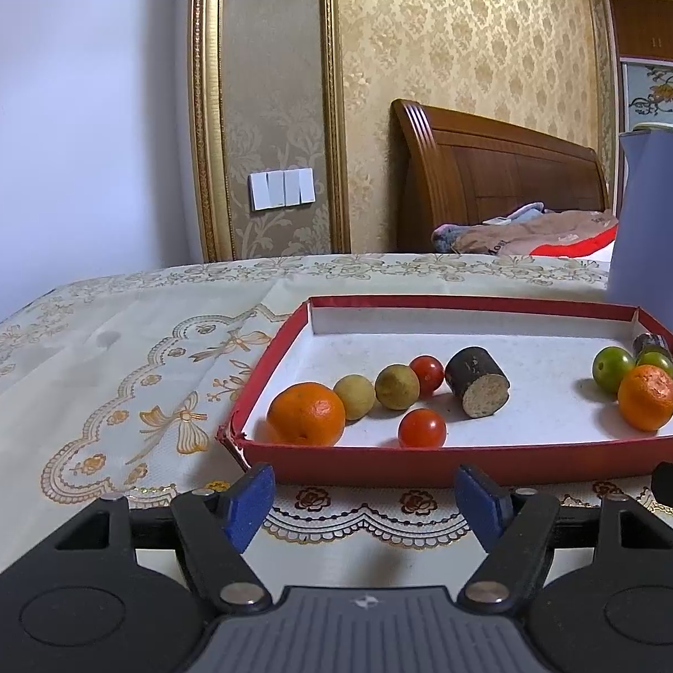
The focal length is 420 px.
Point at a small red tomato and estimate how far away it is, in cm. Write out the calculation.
Pixel: (423, 428)
Edges: (398, 428), (445, 428)
Apparent size = 445 − 398 = 47 px
Actual size ≈ 2.5 cm
Depth = focal length × actual size / apparent size = 420 × 2.5 / 47 = 22.3 cm
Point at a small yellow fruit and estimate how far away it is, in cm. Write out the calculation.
Pixel: (355, 390)
Edges: (347, 375), (365, 414)
Apparent size = √((365 − 347)² + (414 − 375)²) = 43 px
Actual size ≈ 2.7 cm
Depth = focal length × actual size / apparent size = 420 × 2.7 / 43 = 26.4 cm
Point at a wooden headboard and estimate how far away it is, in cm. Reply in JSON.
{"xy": [473, 168], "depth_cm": 129.6}
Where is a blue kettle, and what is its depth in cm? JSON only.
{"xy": [671, 256], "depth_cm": 34.9}
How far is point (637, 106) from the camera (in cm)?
247.7
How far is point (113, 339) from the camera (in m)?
0.394
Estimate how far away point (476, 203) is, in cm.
132.2
